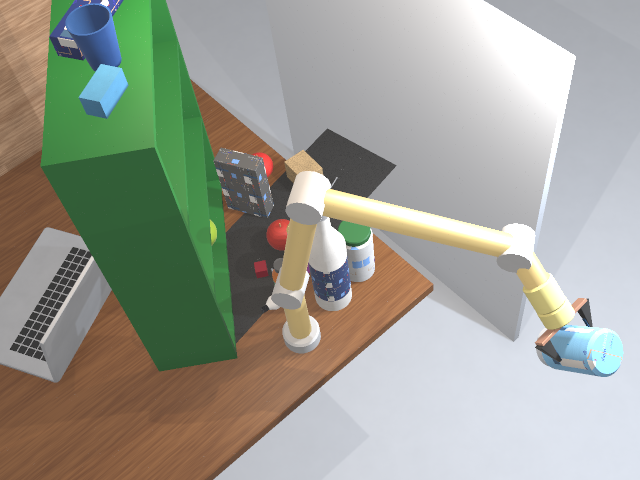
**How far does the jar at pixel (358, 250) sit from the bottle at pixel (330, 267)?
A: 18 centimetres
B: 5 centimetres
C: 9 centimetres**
C

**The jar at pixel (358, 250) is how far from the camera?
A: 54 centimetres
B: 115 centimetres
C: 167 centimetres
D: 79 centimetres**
C

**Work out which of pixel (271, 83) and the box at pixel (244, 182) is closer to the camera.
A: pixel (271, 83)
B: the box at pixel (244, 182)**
B

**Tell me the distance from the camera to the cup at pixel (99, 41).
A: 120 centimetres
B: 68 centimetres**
A

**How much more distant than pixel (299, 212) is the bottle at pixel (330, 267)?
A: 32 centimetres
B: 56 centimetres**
A

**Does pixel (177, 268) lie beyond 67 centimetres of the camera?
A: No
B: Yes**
B

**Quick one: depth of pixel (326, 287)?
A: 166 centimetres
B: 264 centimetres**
A

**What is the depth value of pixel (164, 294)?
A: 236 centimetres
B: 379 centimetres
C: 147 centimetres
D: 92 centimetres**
C

